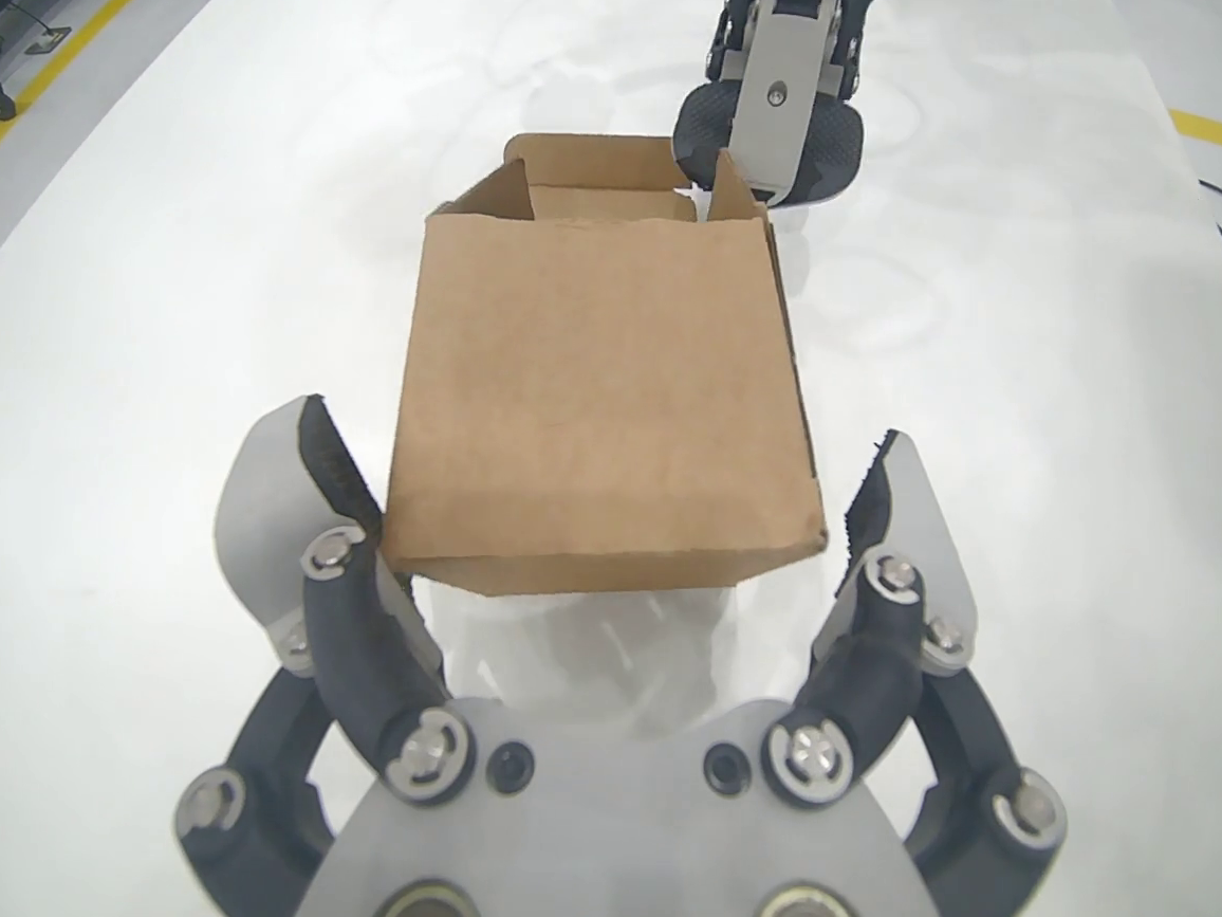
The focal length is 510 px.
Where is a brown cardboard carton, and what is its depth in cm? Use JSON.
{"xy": [604, 372], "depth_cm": 10.5}
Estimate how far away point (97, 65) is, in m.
1.244
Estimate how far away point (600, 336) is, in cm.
10.8
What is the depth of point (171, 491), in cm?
16.8
